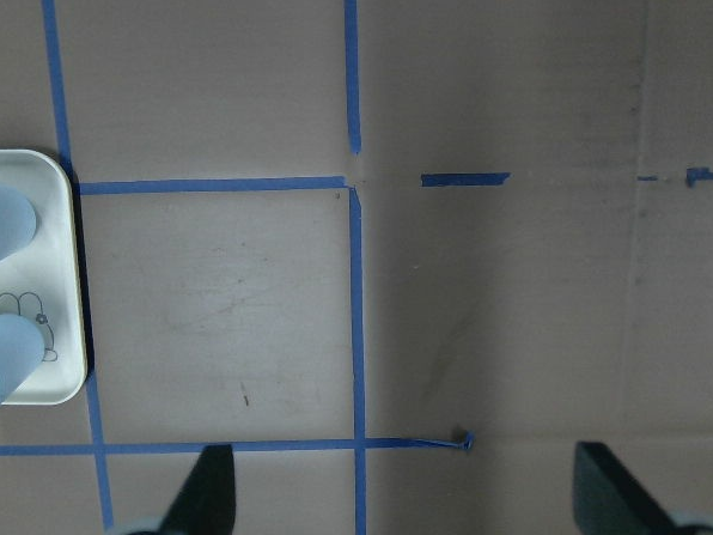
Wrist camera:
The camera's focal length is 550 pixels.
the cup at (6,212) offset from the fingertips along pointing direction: 28 cm
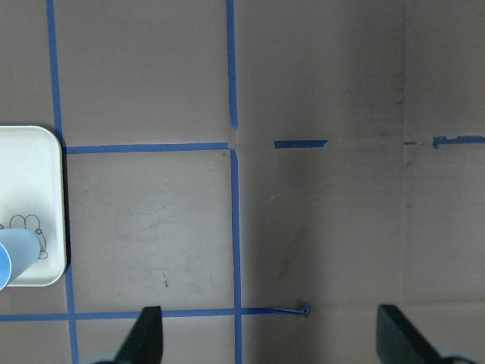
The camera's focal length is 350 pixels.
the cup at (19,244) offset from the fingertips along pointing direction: 28 cm
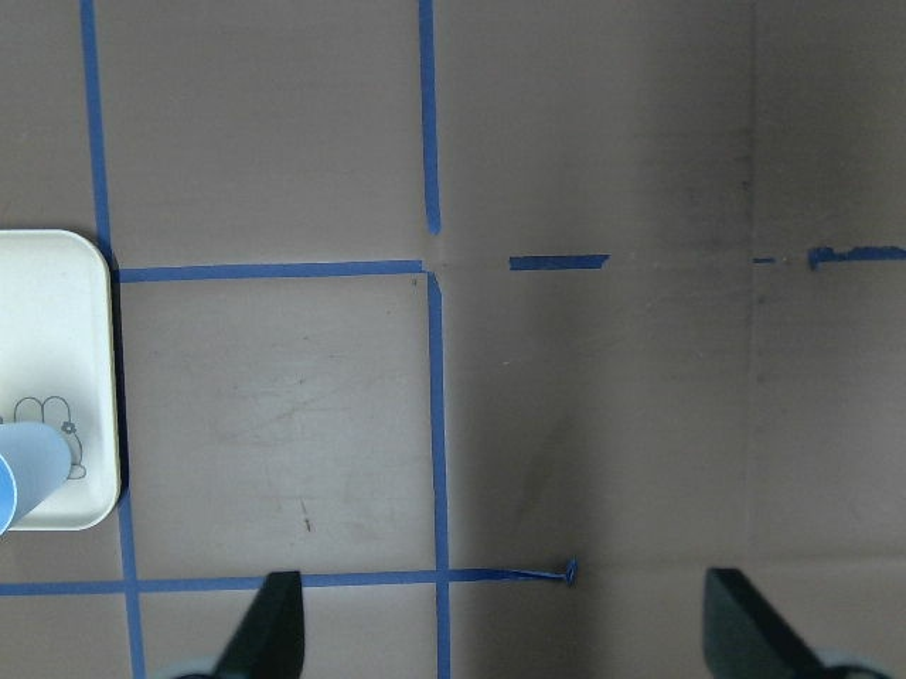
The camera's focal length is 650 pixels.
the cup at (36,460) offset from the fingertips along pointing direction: 28 cm
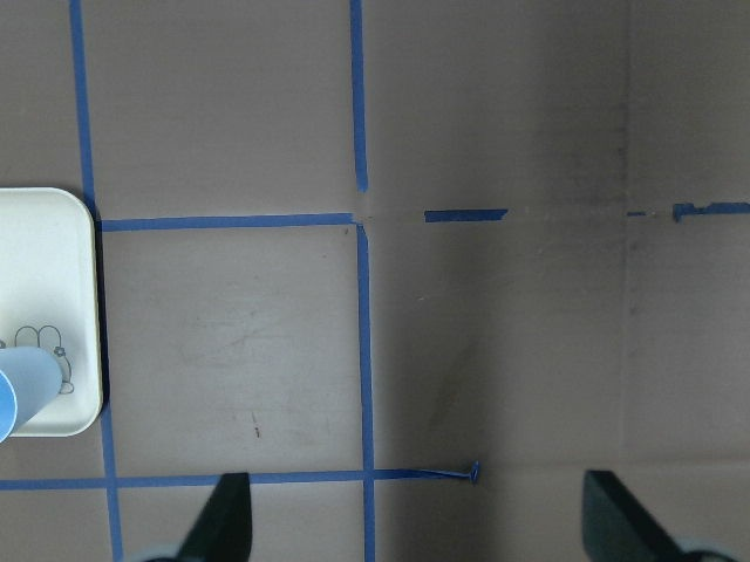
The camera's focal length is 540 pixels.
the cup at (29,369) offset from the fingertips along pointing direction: 28 cm
